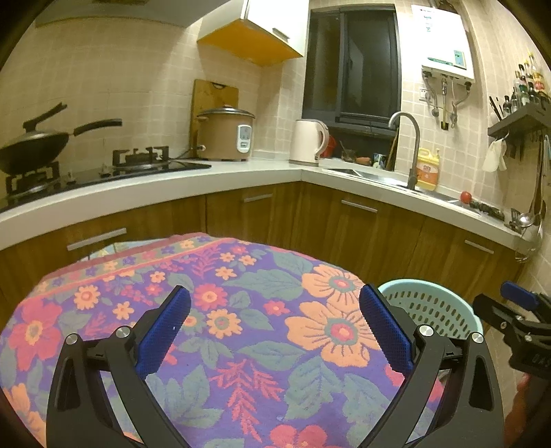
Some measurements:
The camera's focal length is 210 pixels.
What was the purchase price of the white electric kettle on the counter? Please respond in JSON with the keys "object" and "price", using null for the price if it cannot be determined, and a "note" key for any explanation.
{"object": "white electric kettle", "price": null, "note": "The purchase price cannot be determined from the photo."}
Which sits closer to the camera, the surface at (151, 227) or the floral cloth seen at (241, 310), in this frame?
Weighing the surface at (151, 227) against the floral cloth seen at (241, 310) for camera distance, the nearer is the floral cloth seen at (241, 310).
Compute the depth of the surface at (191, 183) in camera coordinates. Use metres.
The estimated depth of the surface at (191, 183) from the camera is 0.47 meters.
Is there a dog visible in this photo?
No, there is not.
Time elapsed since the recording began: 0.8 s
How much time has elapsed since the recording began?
The elapsed time since the recording began is 0.8 s.
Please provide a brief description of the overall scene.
The photo shows a kitchen with a pale counter above wooden cabinets, beige tiled walls and a dark-framed window. A pan rests on the stove at the left, while a rice cooker, a kettle and a sink with a tall faucet are arranged along the counter. In the foreground, black and blue gripper fingers extend over a surface covered with a purple floral cloth.
